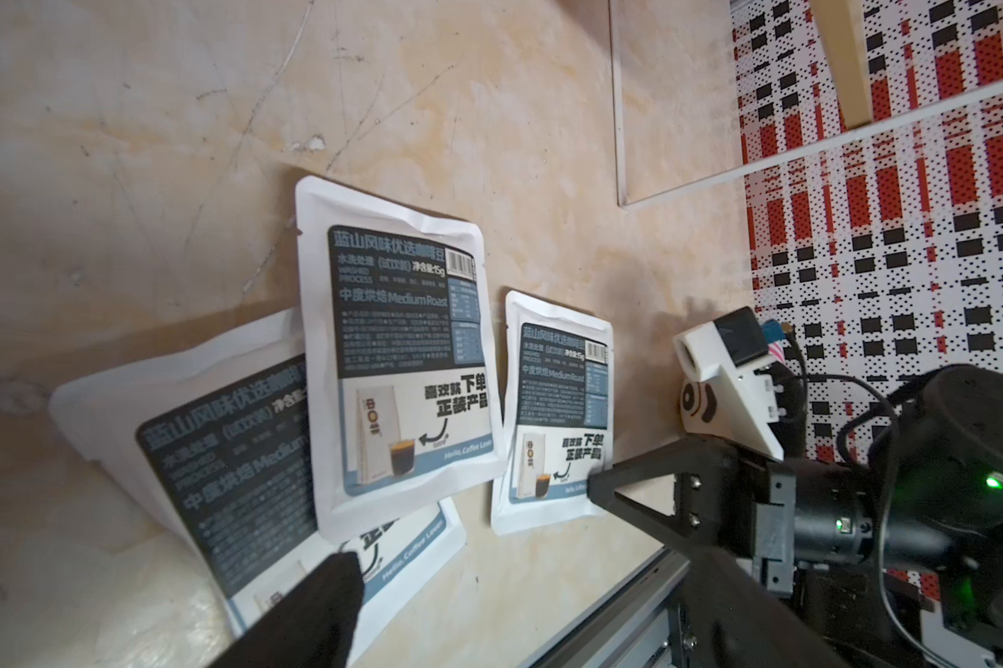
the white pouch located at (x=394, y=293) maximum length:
12.2 cm
